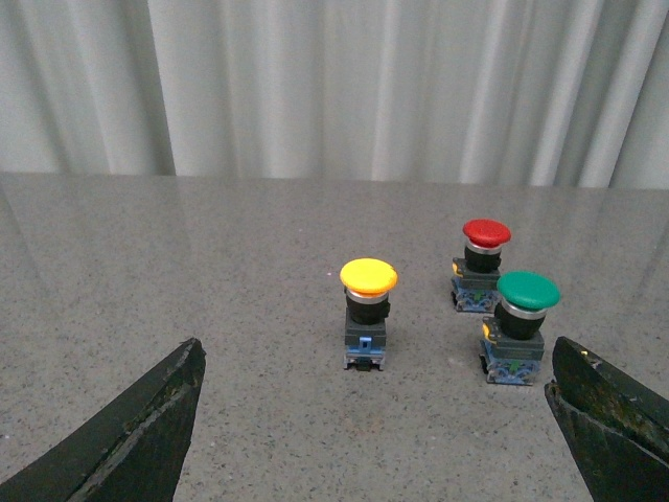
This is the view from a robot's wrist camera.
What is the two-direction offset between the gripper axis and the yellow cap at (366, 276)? 1.3 centimeters to the right, 8.2 centimeters down
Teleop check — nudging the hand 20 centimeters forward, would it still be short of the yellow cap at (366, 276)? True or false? False
